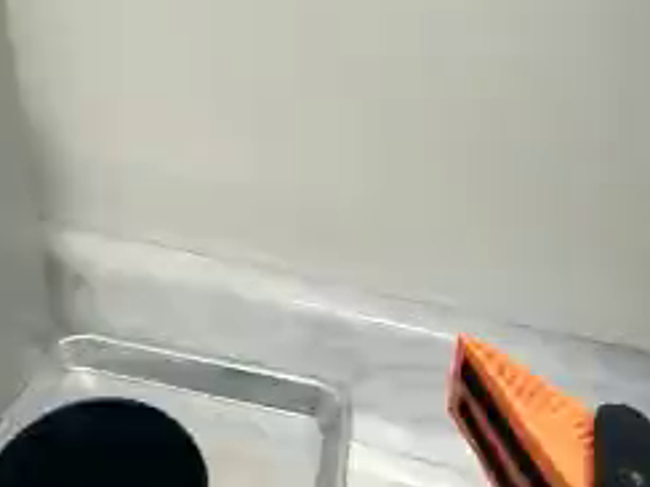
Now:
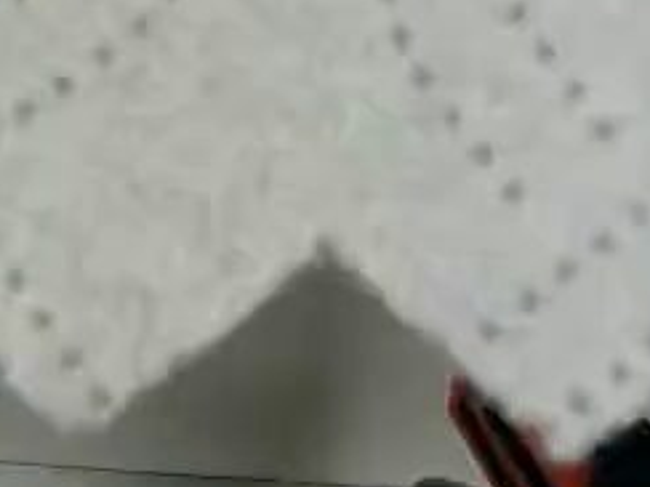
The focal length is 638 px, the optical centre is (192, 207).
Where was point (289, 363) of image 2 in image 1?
out of view
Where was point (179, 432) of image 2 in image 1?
[649, 300]
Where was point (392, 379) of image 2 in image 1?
out of view
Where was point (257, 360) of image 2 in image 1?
out of view
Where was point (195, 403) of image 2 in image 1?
out of view
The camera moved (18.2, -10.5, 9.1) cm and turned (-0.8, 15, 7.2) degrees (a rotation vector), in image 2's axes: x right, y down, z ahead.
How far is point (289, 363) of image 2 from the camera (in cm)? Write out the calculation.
In image 1: out of view, so can't triangulate
Depth by eye: about 32.5 cm
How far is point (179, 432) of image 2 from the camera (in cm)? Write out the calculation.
In image 1: (649, 300)
Lens distortion: small
Without the rotation = (649, 300) rotated by (0.8, -15, -7.2) degrees = (438, 239)
Disparity in x = 438 - 179 = 259 px
Pixels from centre = 438 - 192 = 246 px
Depth = (focal length * move right - pixels from centre * move ahead) / disparity = (638 * 18.2 - 246 * 9.1) / 259 = (11611.6 - 2238.6) / 259 = 9373 / 259 = 36.2 cm
